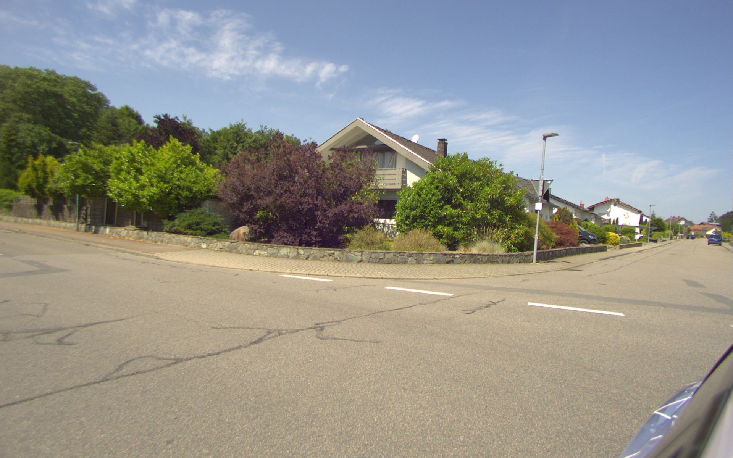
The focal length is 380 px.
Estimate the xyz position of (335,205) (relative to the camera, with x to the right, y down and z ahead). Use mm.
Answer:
(-1031, -739, 15182)

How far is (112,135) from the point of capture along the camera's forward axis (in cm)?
5529

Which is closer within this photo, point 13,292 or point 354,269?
point 13,292

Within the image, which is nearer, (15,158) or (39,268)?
(39,268)

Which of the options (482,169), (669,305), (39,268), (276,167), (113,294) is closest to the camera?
(113,294)

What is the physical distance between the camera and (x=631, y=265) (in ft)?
54.1

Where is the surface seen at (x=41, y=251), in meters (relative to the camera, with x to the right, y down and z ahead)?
(-10.64, 0.87, 12.58)

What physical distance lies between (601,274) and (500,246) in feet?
13.6

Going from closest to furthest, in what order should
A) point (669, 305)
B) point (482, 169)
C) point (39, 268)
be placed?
point (669, 305) < point (39, 268) < point (482, 169)

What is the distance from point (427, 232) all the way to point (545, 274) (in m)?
4.79

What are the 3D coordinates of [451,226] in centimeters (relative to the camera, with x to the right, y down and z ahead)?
(417, 10, 1748)

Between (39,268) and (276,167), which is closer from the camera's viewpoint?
(39,268)

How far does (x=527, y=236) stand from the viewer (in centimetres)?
1839

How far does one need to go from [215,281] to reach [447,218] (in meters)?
11.9

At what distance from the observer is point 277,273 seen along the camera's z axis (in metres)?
10.1

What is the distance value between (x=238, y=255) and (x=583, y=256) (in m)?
16.7

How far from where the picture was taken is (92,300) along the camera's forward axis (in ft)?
19.8

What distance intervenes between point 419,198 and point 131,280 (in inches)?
517

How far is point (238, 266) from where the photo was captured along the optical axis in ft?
36.0

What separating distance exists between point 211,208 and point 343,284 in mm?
11275

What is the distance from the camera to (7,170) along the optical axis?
112ft

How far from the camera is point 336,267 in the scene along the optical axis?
11301mm

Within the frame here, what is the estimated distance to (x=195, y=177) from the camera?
17.5 meters
